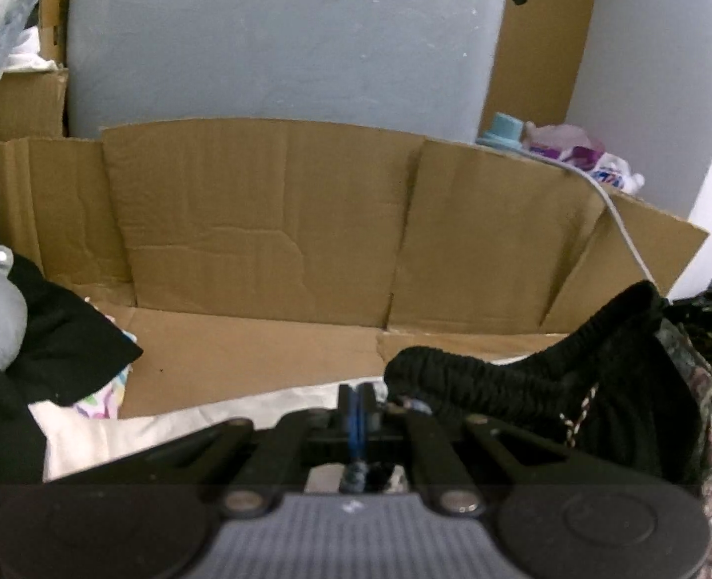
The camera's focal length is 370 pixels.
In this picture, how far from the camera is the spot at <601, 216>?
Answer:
0.38 m
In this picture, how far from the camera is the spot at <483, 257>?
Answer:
0.41 m
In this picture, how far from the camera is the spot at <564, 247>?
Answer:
0.41 m
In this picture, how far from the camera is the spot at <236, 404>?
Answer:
0.29 m
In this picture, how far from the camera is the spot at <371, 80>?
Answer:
0.33 m
